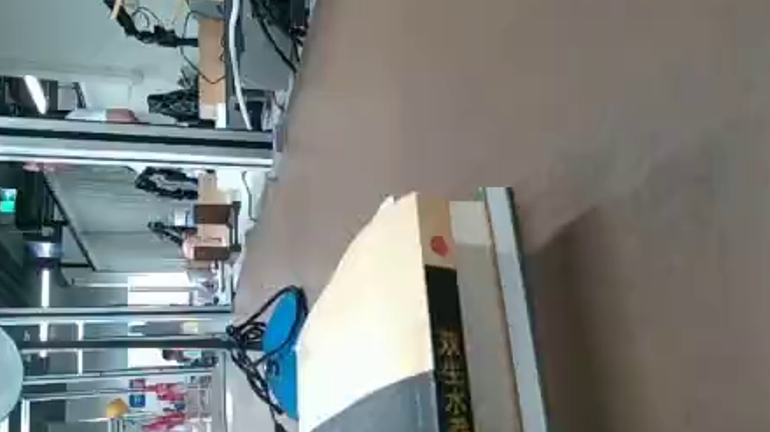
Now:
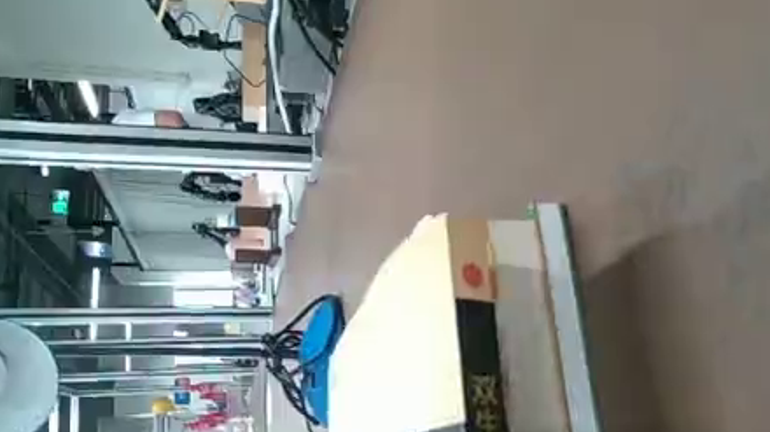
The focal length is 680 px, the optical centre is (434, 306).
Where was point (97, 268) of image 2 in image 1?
[46, 269]
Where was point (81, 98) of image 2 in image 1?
[28, 94]
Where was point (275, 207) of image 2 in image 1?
[234, 204]
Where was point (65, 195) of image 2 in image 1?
[13, 193]
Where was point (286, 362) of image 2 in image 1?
[250, 353]
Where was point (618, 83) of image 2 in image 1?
[554, 80]
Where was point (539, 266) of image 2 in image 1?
[489, 245]
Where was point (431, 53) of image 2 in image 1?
[390, 52]
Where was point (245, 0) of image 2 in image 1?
out of view
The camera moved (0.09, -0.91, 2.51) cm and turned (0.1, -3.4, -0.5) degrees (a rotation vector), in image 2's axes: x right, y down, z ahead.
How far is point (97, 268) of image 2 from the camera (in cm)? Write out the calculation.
Match in image 1: (46, 269)
Lens distortion: small
With the camera's turn undone = (46, 269) rotated by (-0.1, 3.4, 0.5) degrees = (98, 268)
Disparity in x = 98 - 97 = 1 px, too small to triangulate
Depth ~ 542.1 cm
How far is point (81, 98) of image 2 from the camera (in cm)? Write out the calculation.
Match in image 1: (28, 94)
Lens distortion: small
With the camera's turn undone = (28, 94) rotated by (-0.1, 3.4, 0.5) degrees = (83, 99)
Disparity in x = 83 - 81 = 2 px, too small to triangulate
Depth ~ 563.3 cm
